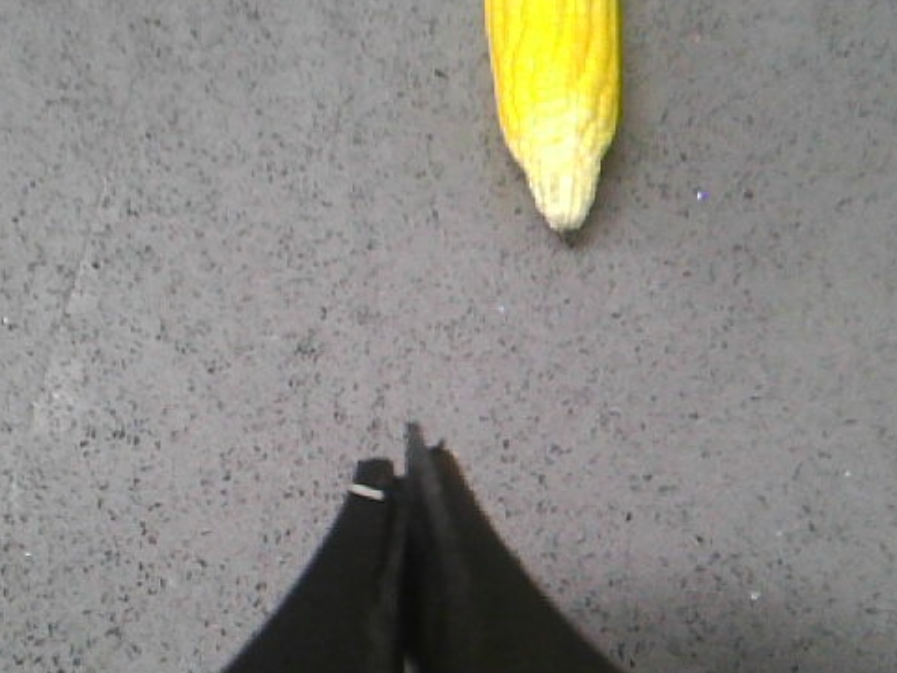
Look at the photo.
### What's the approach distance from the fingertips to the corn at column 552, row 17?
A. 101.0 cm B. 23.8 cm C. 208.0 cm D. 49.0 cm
B

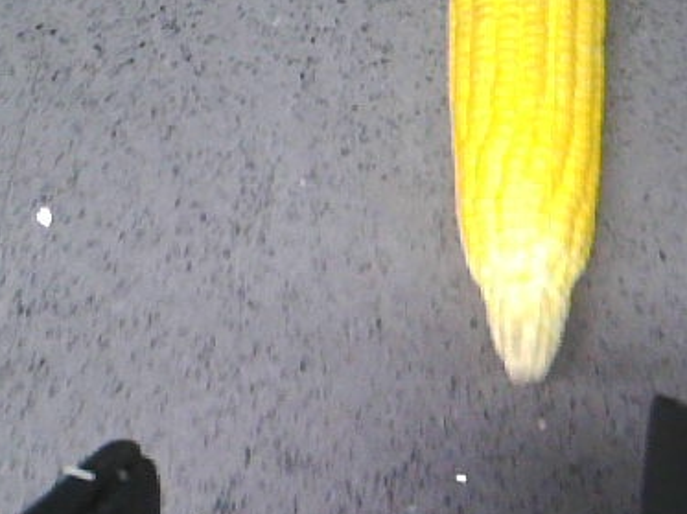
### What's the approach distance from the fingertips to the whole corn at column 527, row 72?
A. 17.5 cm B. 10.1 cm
A

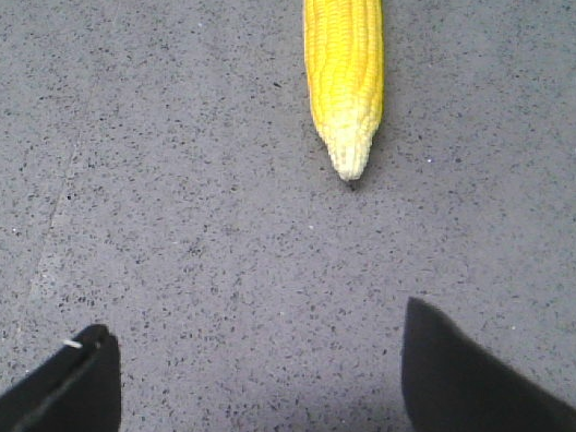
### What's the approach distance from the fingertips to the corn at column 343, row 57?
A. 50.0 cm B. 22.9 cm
B

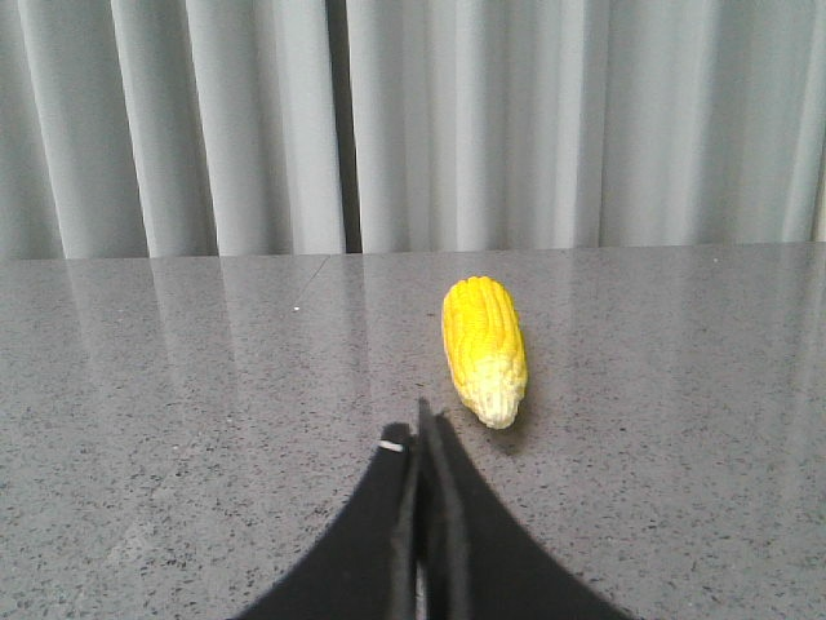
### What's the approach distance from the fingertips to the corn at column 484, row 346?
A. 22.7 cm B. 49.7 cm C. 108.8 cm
A

